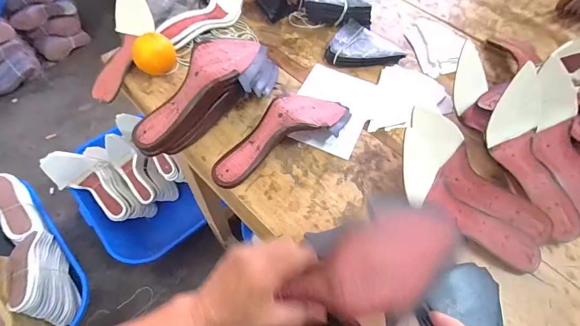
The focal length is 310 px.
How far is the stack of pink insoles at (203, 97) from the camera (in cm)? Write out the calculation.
Edges: (138, 149), (257, 41)
Real size ≈ 24.4 cm
Size in pixels = √((257 − 138)² + (149 − 41)²) = 161 px
Distance = focal length × real size / size in pixels = 310 × 24.4 / 161 = 47.0 cm
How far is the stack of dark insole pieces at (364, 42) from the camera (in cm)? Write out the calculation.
Edges: (324, 53), (406, 54)
Real size ≈ 15.8 cm
Size in pixels = √((406 − 324)² + (54 − 53)²) = 82 px
Distance = focal length × real size / size in pixels = 310 × 15.8 / 82 = 59.7 cm
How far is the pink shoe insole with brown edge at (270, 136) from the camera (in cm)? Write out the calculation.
Edges: (211, 177), (347, 108)
Real size ≈ 23.0 cm
Size in pixels = √((347 − 211)² + (177 − 108)²) = 153 px
Distance = focal length × real size / size in pixels = 310 × 23.0 / 153 = 46.6 cm
